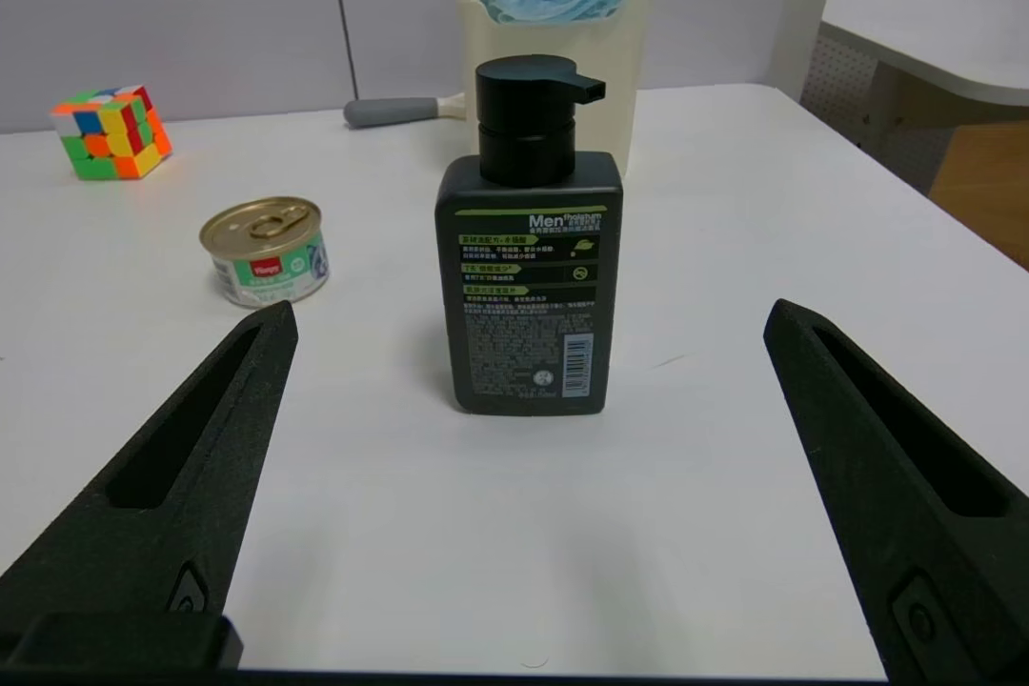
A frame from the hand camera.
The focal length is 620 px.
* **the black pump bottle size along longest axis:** 0.136 m
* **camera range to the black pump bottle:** 0.199 m
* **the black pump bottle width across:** 0.061 m
